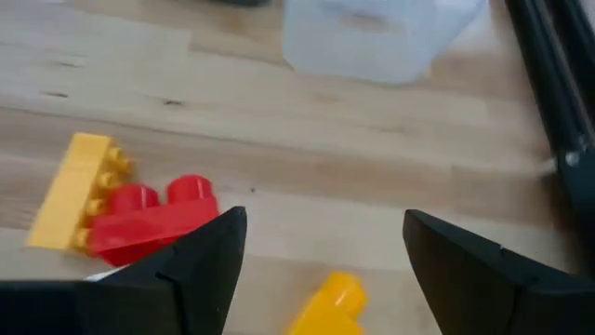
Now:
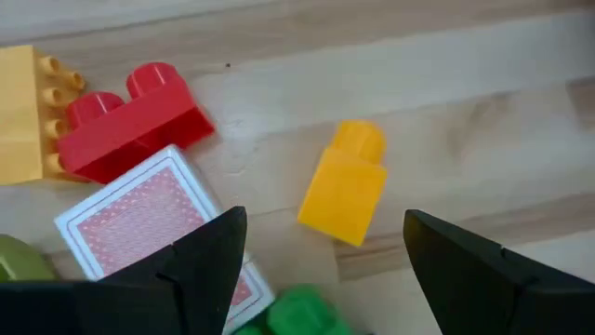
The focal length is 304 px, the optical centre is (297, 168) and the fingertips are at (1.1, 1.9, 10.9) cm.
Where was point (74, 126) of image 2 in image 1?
[113, 211]
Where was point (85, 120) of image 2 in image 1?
[123, 209]
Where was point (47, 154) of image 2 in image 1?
[81, 228]
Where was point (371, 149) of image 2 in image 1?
[353, 304]
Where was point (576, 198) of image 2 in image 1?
out of view
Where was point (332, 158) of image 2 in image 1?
[317, 306]
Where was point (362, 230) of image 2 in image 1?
out of view
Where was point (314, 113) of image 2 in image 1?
[312, 252]
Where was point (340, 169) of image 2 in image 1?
[323, 318]
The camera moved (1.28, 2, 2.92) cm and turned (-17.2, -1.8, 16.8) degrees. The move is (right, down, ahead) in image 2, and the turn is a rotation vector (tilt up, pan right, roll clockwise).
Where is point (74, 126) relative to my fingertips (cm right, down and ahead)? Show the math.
In image 1: (113, 211)
Lens distortion: small
With the camera's turn undone = (113, 211) rotated by (17.2, 1.8, -16.8) degrees = (136, 169)
Parallax in x = 136 - 74 = 62 px
Pixels from centre = 136 - 297 = -161 px
Depth = (focal length * move right - pixels from centre * move ahead) / parallax = (304 * 1.28 - (-161) * 2.92) / 62 = (389.12 - (-470.12)) / 62 = 859.24 / 62 = 13.9 cm
Right of the camera = (x - centre x) * depth / focal length = (74 - 297) * 13.9 / 304 = -10.2 cm
Down from the camera = (y - centre y) * depth / focal length = (126 - 168) * 13.9 / 304 = -1.9 cm
From the fingertips = (right, down, depth) - fingertips = (-10.2, -1.9, 13.9) - (1.1, 1.9, 10.9) = (-11.3, -3.8, 3.0) cm
If I closed now, would that point be between the fingertips? no
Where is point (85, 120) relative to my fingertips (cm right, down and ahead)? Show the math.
In image 1: (123, 209)
Lens distortion: small
With the camera's turn undone = (123, 209) rotated by (17.2, 1.8, -16.8) degrees = (144, 164)
Parallax in x = 144 - 85 = 59 px
Pixels from centre = 144 - 297 = -153 px
Depth = (focal length * move right - pixels from centre * move ahead) / parallax = (304 * 1.28 - (-153) * 2.92) / 59 = (389.12 - (-446.76)) / 59 = 835.88 / 59 = 14.2 cm
Right of the camera: about -10.1 cm
Down from the camera: about -2.3 cm
From the fingertips = (right, down, depth) - fingertips = (-10.1, -2.3, 14.2) - (1.1, 1.9, 10.9) = (-11.2, -4.2, 3.3) cm
If I closed now, would that point be between the fingertips? no
